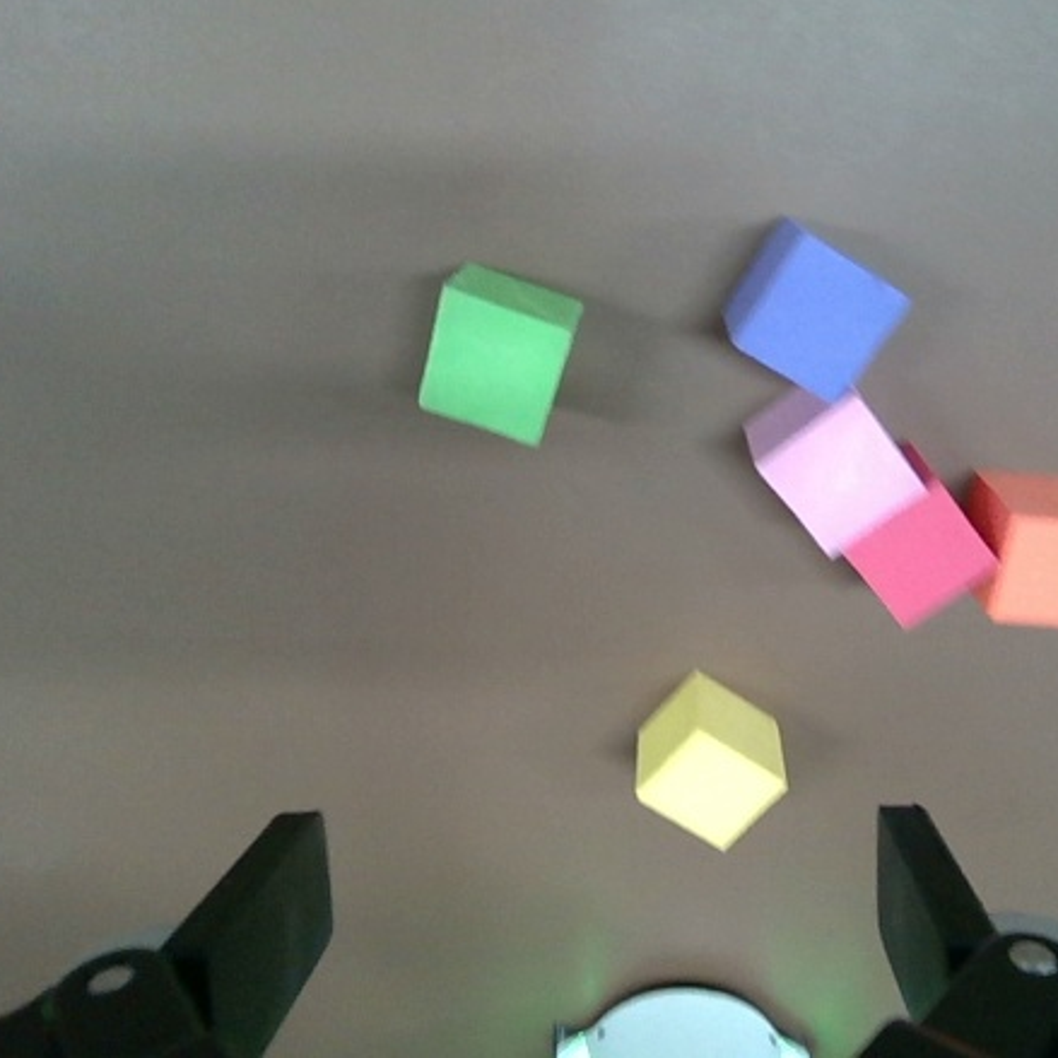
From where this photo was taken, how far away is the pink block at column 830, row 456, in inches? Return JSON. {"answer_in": 17.6}
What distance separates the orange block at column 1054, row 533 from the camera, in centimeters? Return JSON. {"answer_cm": 46.5}
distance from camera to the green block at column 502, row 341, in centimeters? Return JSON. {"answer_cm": 42.5}
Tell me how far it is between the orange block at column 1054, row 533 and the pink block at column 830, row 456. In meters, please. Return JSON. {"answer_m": 0.123}
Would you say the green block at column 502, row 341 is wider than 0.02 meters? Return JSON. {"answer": true}
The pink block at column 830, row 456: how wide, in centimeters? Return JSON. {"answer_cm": 5.9}
